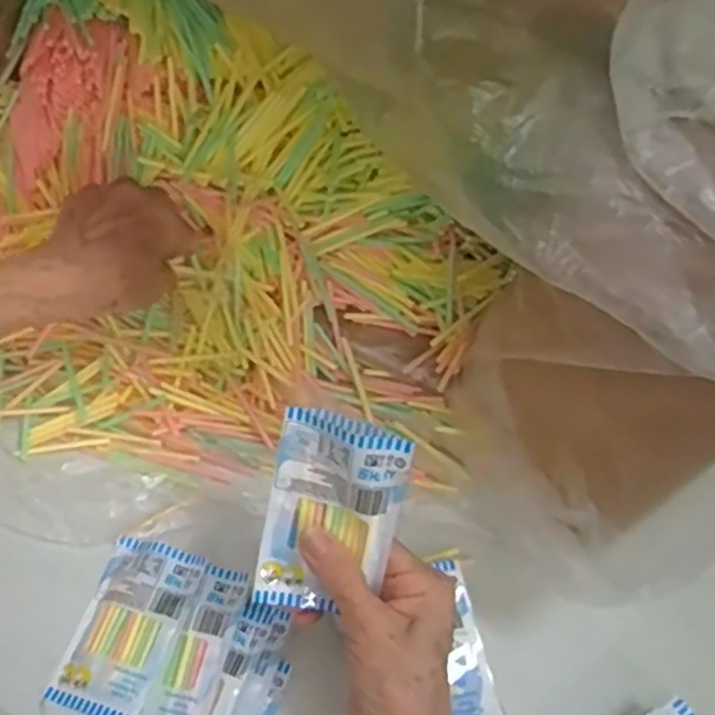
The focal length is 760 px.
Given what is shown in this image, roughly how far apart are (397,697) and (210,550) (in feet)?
0.54

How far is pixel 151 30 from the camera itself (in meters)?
0.54

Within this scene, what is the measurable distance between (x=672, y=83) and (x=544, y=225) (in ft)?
0.23

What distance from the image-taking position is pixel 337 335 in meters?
0.53

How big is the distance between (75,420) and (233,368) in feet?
0.36

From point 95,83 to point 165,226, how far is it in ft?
0.57

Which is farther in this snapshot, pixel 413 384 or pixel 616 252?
pixel 413 384

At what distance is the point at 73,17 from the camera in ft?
1.76

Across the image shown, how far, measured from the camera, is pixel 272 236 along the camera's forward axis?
0.52 m

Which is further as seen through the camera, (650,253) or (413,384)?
(413,384)

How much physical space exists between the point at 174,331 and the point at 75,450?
102mm

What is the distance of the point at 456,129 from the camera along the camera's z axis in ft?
1.01

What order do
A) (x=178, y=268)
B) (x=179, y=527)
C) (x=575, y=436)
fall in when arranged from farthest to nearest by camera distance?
(x=178, y=268)
(x=179, y=527)
(x=575, y=436)

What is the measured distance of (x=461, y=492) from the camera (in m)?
0.49

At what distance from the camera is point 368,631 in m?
0.34

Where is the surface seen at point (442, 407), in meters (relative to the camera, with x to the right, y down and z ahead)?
(0.052, 0.036, 0.515)

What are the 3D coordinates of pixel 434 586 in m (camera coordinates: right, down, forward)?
(0.035, 0.112, 0.366)

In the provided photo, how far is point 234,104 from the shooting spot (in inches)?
21.04

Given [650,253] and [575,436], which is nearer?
[650,253]

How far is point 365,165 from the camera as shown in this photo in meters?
0.54

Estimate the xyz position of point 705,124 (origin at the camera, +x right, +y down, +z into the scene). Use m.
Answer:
(0.107, -0.071, 0.272)

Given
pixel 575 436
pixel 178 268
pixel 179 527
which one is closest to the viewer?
pixel 575 436

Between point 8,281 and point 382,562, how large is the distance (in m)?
0.23
